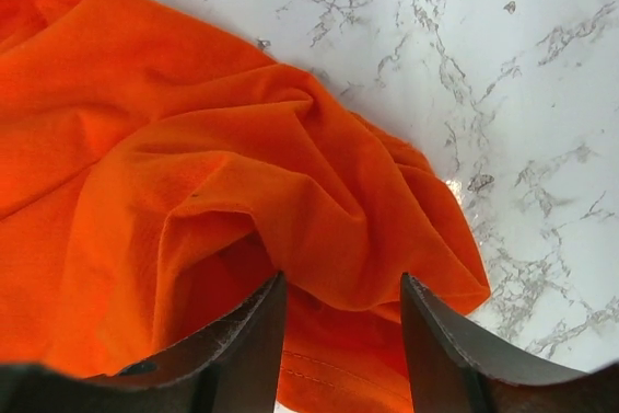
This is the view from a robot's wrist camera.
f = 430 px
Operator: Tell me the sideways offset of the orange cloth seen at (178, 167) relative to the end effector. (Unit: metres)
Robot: 0.058 metres left.
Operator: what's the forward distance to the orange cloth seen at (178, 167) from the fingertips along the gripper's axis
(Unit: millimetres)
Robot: 34 millimetres.
